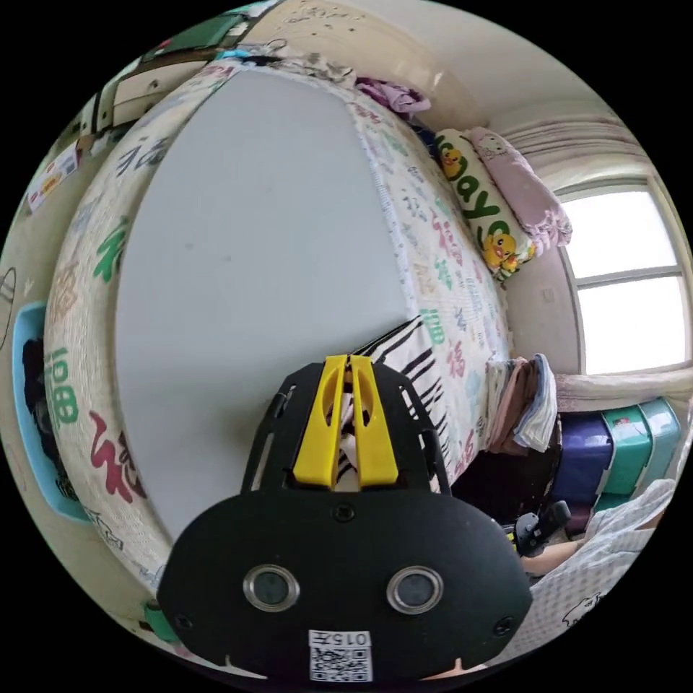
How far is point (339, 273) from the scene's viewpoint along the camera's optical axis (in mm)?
254

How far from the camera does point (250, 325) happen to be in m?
0.184

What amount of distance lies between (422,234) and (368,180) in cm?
18.8

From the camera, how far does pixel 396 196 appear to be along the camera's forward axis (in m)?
0.399

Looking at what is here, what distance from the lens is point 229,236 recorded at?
6.85 inches

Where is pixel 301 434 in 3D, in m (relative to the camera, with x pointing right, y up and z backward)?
(-0.018, -0.031, -0.074)

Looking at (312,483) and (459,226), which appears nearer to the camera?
(312,483)

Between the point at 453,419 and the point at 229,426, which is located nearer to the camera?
the point at 229,426

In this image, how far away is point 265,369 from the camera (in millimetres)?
188

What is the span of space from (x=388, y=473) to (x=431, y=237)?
57.1 centimetres

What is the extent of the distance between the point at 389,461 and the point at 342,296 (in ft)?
0.718

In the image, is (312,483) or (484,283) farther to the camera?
(484,283)

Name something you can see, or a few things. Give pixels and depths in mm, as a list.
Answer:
- mat [253, 253]: 189 mm

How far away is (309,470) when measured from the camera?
0.062m

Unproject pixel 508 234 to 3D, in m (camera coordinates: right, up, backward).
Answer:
(0.701, 0.522, -0.627)

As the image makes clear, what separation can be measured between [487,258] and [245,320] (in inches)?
42.70

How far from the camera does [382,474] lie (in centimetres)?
6.1

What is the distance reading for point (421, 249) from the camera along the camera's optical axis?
418 mm
